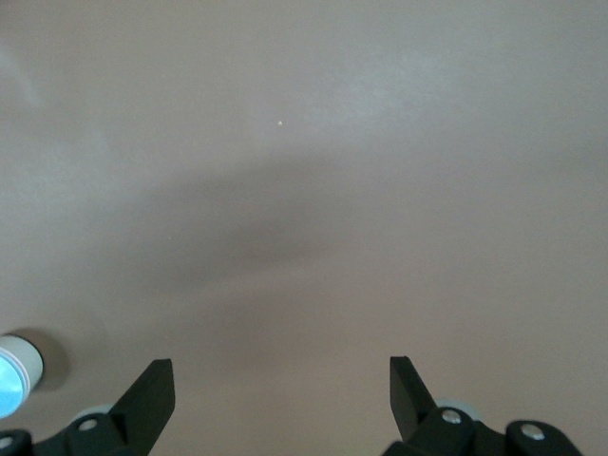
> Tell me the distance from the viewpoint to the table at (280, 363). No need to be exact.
23 in.
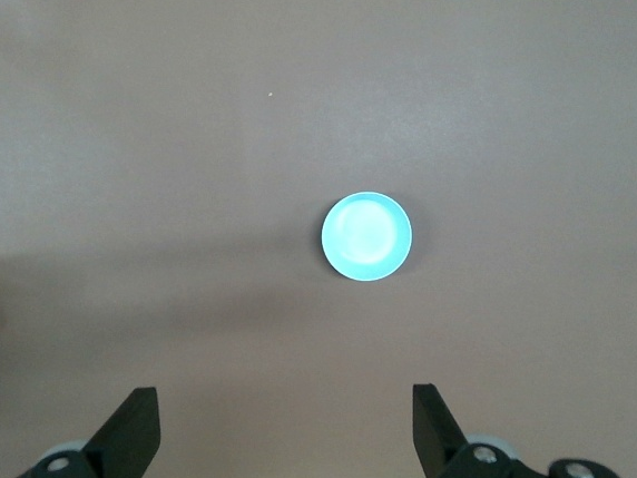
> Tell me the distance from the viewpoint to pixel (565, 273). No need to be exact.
24 in.
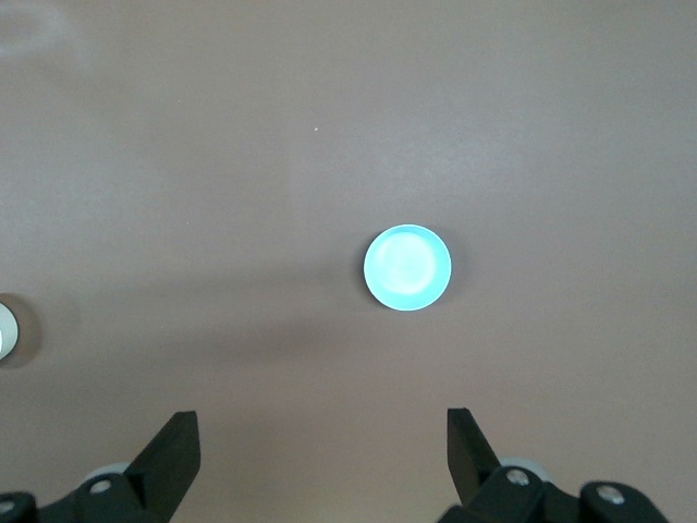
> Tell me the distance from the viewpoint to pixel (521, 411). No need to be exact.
25 in.
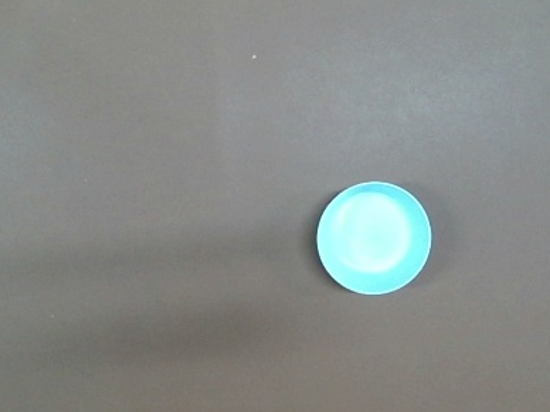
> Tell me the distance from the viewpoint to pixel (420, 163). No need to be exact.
24 in.
